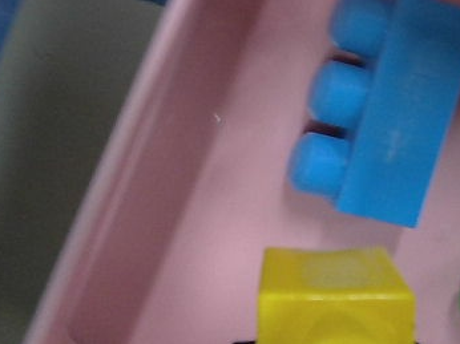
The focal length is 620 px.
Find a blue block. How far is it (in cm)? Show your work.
Location: (391, 104)
Endpoints: (314, 83), (450, 123)
Size in pixels = sqrt((450 - 314)^2 + (123 - 83)^2) = 142 px
Physical size: about 6.0 cm
Distance from the camera = focal length * physical size / size in pixels = 620 * 6.0 / 142 = 26.2 cm
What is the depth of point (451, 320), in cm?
31.7
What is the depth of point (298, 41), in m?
0.275
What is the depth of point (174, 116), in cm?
27.2
